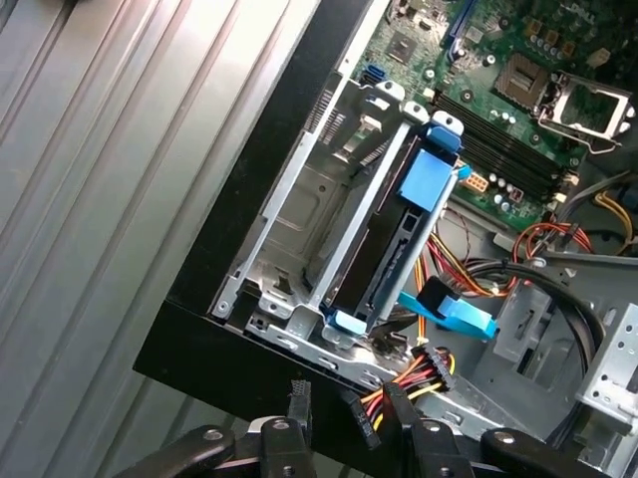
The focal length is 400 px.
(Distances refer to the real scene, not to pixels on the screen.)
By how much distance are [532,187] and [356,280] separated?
0.238 metres

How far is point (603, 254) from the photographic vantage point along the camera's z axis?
38.1 cm

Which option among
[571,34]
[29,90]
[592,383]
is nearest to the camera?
[592,383]

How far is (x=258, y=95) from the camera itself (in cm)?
34.8

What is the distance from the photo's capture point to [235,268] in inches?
7.07

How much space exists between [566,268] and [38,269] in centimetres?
44.2

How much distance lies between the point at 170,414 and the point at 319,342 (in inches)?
8.69

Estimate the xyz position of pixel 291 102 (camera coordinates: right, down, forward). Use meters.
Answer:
(-0.012, -0.064, 0.177)

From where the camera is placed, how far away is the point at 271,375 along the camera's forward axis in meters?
0.180

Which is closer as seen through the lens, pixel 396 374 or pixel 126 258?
pixel 396 374

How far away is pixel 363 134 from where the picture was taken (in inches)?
10.46

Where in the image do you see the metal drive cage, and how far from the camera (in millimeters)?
(299, 215), 351 millimeters

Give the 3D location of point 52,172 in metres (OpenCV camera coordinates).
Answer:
(-0.225, -0.061, 0.329)

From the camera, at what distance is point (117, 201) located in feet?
1.105

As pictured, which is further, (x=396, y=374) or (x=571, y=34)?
(x=571, y=34)

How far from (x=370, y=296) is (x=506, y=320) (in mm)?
170

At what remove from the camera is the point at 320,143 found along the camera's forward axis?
1.099 feet

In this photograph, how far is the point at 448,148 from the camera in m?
0.199

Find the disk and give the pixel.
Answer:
(391, 254)
